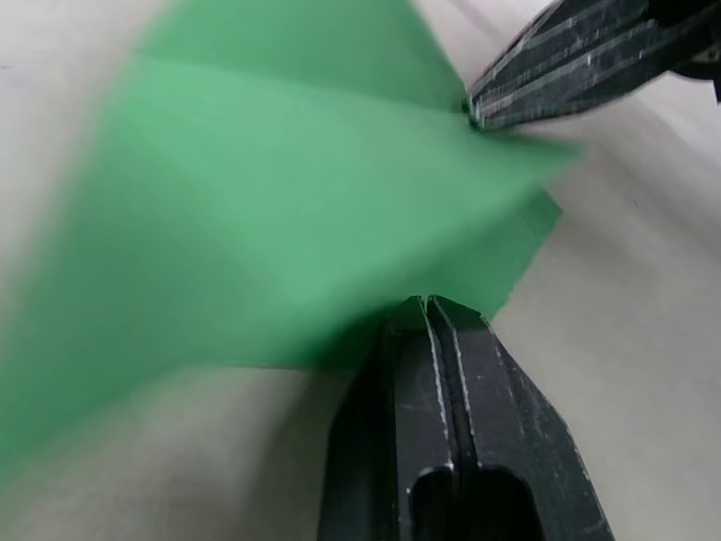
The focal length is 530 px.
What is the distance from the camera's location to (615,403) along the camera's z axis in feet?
0.359

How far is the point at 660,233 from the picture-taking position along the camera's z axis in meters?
0.157

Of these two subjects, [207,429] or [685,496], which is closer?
[207,429]

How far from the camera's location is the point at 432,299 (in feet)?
0.291

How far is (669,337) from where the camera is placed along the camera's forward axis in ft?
0.424

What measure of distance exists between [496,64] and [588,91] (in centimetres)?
2.4

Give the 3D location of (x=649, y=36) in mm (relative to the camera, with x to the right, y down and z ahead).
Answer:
(71, -57, 125)

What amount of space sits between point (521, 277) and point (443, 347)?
0.169ft

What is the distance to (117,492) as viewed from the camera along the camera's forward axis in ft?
0.241

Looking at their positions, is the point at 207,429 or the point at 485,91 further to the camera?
the point at 485,91

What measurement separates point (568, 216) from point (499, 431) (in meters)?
0.095

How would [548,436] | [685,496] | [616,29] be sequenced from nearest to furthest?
1. [548,436]
2. [685,496]
3. [616,29]

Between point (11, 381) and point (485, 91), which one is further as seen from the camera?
point (485, 91)

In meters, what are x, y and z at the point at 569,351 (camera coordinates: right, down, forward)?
(0.046, 0.018, 0.113)

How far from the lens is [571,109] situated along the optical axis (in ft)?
0.425

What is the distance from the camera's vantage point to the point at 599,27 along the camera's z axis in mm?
125

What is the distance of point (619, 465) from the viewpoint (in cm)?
10.1

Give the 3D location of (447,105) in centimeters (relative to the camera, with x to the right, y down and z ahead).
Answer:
(2.3, -4.4, 14.0)

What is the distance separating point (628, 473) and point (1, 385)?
0.361ft

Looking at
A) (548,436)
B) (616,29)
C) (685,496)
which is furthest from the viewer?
(616,29)

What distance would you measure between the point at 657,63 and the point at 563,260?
0.179 feet

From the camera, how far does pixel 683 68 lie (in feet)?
0.475
